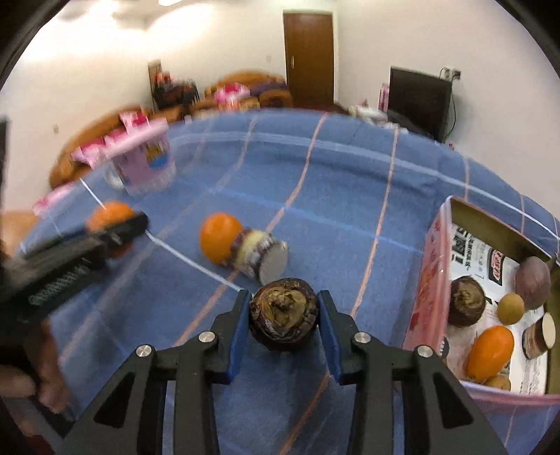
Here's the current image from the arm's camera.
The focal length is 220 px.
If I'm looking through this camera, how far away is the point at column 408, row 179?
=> The point at column 408, row 179 sits about 0.185 meters away.
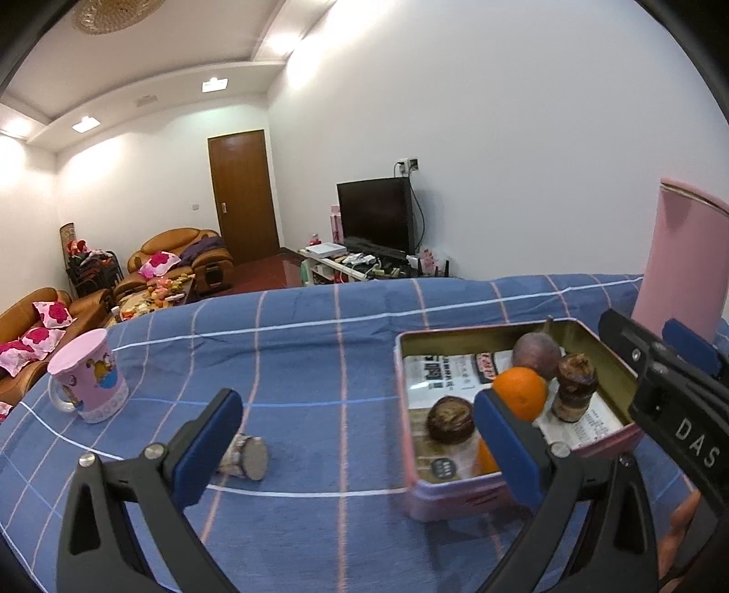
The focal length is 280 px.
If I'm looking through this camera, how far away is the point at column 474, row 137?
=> The point at column 474, row 137 sits about 1.047 meters away.
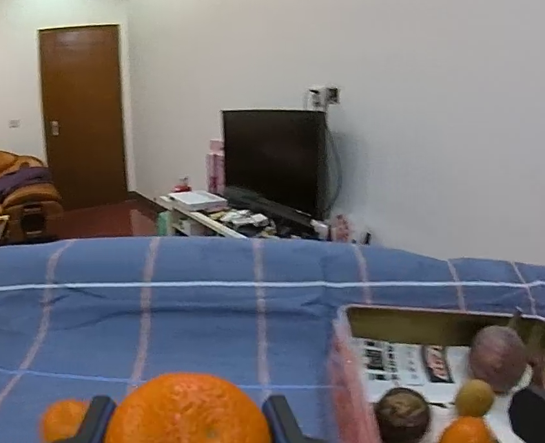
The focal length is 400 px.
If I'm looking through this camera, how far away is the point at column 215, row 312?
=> The point at column 215, row 312 sits about 0.298 meters away.
